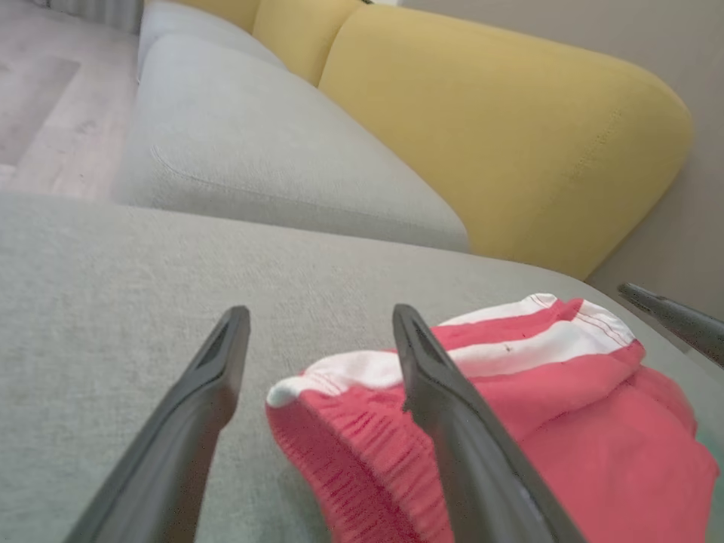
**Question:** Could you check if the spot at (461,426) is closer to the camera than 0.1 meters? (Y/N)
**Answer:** Y.

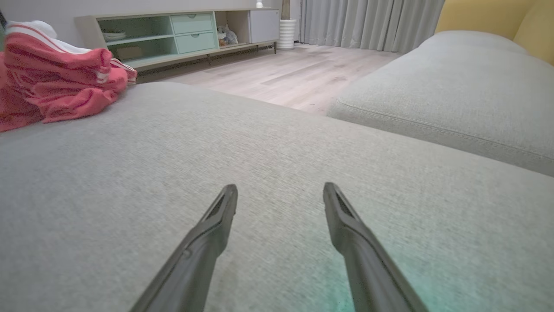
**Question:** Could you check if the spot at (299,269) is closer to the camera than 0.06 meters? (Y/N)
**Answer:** N.

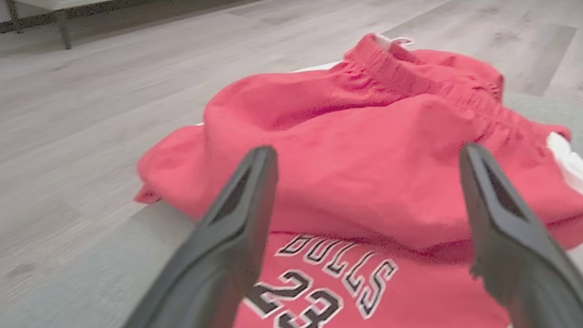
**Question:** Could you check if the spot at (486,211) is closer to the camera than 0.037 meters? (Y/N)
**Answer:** N.

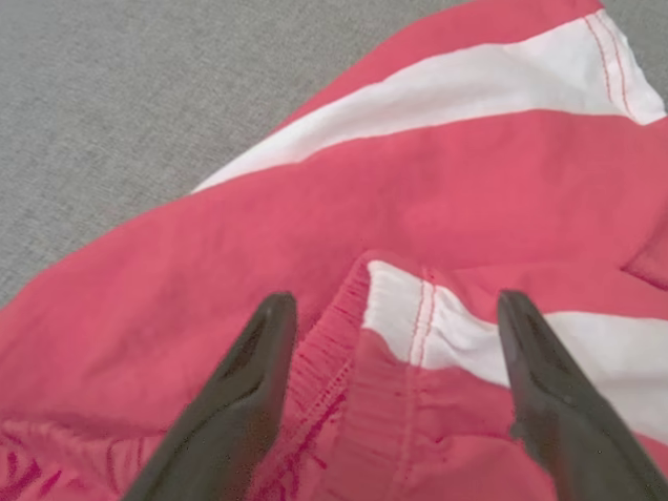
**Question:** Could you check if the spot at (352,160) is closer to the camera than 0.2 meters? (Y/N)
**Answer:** Y.

